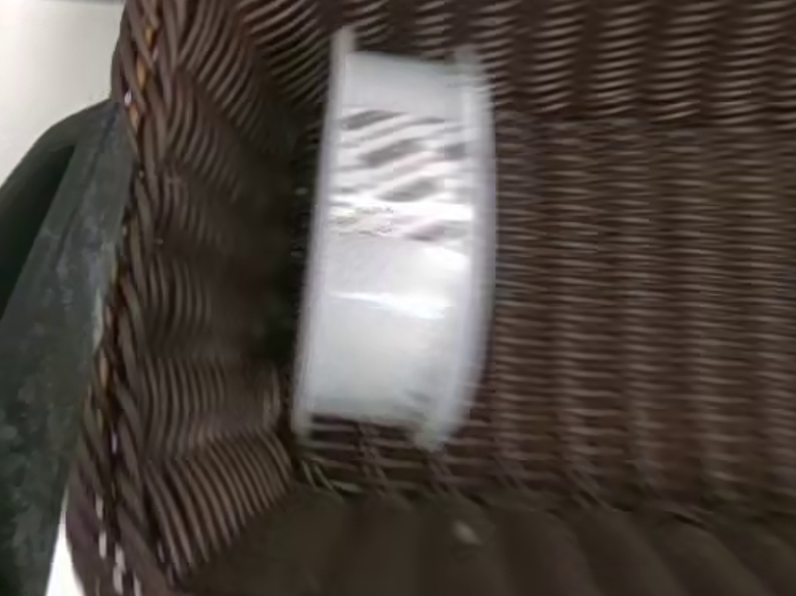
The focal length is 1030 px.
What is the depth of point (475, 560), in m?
0.265
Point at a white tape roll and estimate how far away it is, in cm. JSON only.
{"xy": [395, 256], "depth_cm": 23.7}
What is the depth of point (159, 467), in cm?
23.7
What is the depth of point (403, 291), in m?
0.237
